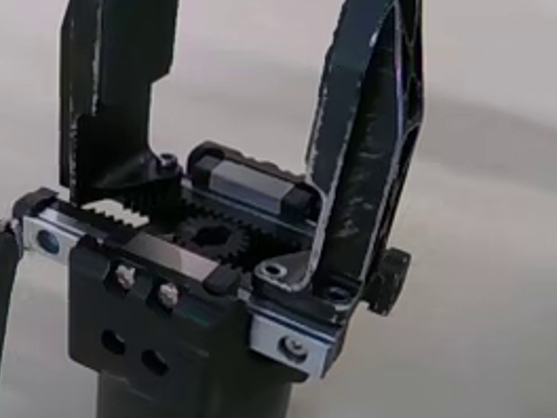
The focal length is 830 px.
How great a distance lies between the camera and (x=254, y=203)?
0.19 m

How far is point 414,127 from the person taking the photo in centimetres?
15.2

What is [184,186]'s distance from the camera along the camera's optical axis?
199mm

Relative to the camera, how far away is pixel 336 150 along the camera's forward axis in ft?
0.49

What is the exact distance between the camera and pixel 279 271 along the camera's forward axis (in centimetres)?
16.8

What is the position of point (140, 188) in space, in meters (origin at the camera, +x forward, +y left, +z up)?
(0.190, 0.032, 0.005)

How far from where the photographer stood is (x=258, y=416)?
188mm

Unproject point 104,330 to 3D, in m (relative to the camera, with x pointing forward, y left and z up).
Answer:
(0.168, 0.035, -0.024)

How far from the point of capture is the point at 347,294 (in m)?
0.16

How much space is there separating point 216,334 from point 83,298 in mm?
30

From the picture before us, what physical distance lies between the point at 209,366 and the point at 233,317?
0.01 m

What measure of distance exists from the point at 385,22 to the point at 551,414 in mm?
148

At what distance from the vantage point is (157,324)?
0.526 feet

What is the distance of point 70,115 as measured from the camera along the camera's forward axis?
0.17 m

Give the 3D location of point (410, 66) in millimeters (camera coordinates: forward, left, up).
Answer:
(146, -23, 25)
